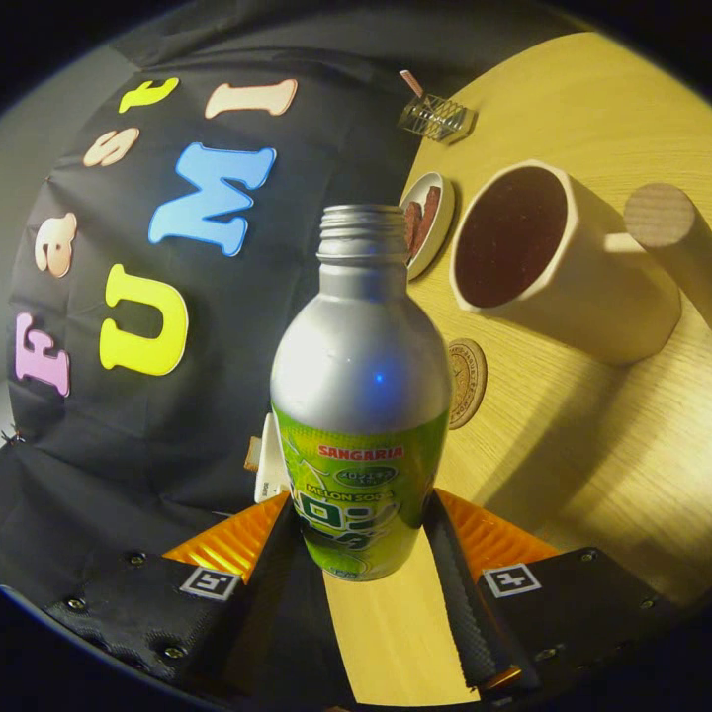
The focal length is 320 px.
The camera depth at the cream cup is 0.084m.
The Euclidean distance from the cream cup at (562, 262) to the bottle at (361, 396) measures 0.079m.
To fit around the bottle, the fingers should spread 0.055m.
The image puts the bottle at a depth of 0.084m.
